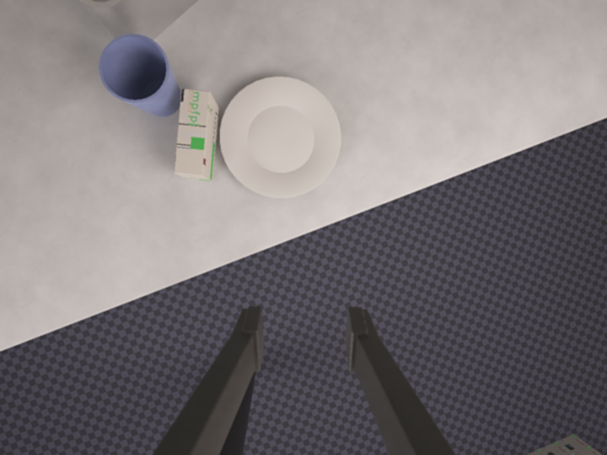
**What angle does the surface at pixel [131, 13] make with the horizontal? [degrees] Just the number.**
90

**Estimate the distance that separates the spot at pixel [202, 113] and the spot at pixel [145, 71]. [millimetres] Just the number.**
111

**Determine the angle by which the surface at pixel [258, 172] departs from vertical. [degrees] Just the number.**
67

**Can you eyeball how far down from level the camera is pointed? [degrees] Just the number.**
86

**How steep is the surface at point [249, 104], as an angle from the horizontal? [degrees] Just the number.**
17

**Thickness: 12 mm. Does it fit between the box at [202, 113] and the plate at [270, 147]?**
No

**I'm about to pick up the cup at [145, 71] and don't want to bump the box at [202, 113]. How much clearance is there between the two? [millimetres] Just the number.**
10

